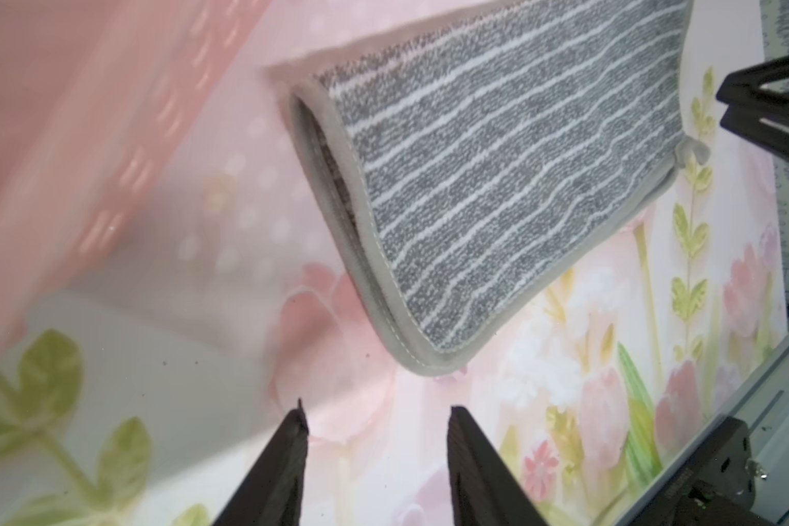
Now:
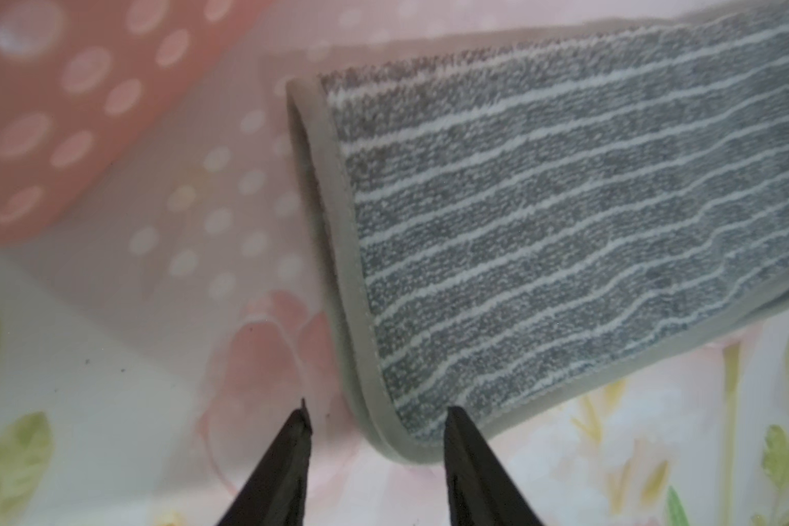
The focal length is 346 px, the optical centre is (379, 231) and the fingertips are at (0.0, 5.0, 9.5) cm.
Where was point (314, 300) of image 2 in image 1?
[338, 264]
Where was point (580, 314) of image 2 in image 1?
[535, 224]
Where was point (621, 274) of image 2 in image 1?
[556, 188]
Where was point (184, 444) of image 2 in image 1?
[260, 410]
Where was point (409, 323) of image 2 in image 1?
[417, 261]
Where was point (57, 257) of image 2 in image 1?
[117, 279]
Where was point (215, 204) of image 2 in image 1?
[242, 203]
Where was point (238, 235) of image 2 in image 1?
[266, 225]
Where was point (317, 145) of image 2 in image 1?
[330, 133]
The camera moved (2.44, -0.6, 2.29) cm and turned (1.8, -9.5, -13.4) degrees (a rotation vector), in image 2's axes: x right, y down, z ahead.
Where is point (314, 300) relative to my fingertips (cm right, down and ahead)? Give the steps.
In image 1: (338, 264)
Lens distortion: small
Without the rotation = (338, 264) rotated by (-1.8, 9.5, 13.4) degrees = (387, 271)
Parallax in x = 387 - 314 = 73 px
Pixels from centre = 387 - 379 = 8 px
Depth = (focal length * move right - pixels from centre * move ahead) / parallax = (346 * 2.44 - 8 * 2.29) / 73 = (844.24 - 18.32) / 73 = 825.92 / 73 = 11.3 cm
Right of the camera ≈ -2.1 cm
Down from the camera ≈ 2.1 cm
From the fingertips = (right, down, depth) - fingertips = (-2.1, 2.1, 11.3) - (0.0, 5.0, 9.5) = (-2.1, -2.9, 1.8) cm
Between the fingers? no
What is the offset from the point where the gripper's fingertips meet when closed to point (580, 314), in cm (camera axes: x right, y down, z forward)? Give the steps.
In image 1: (535, 224)
Lens distortion: small, but non-square pixels can throw off triangulation
Depth ≈ 13.6 cm
Right of the camera ≈ 7.9 cm
Down from the camera ≈ 3.0 cm
From the fingertips = (right, down, depth) - fingertips = (7.9, 3.0, 13.6) - (0.0, 5.0, 9.5) = (7.9, -2.0, 4.1) cm
Between the fingers? no
